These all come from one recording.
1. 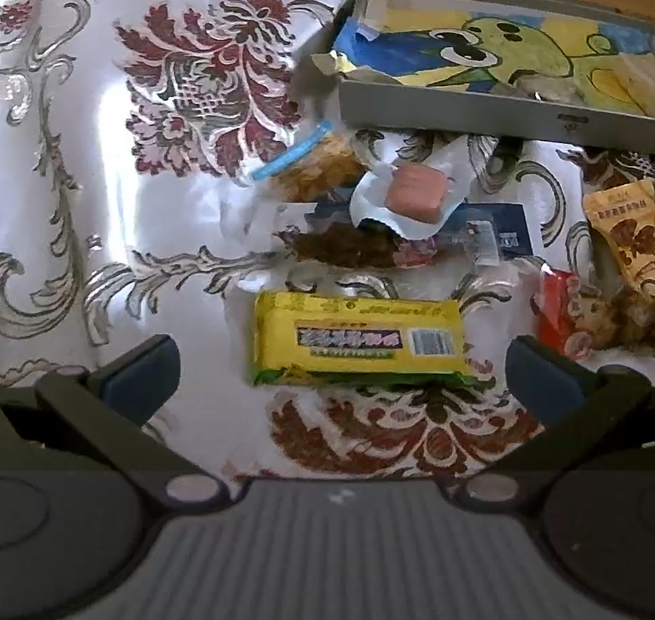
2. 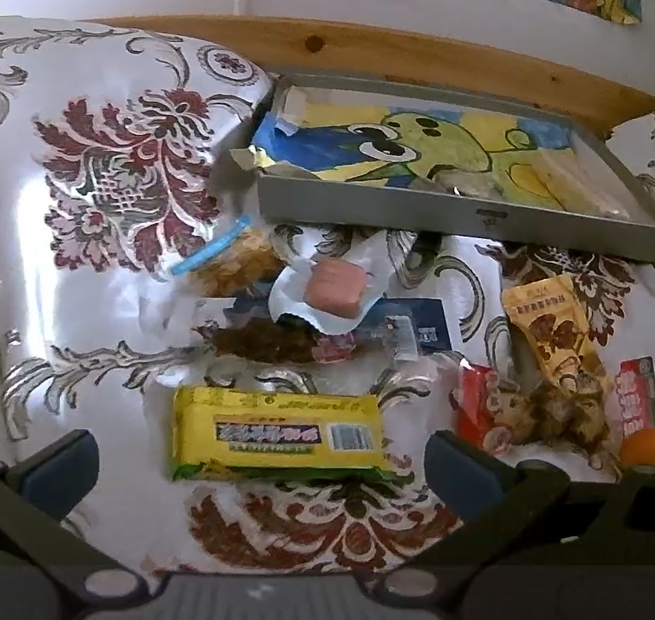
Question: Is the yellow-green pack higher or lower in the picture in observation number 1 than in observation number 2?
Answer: higher

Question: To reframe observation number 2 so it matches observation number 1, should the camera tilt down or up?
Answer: down

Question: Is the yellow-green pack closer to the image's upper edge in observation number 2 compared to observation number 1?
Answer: no

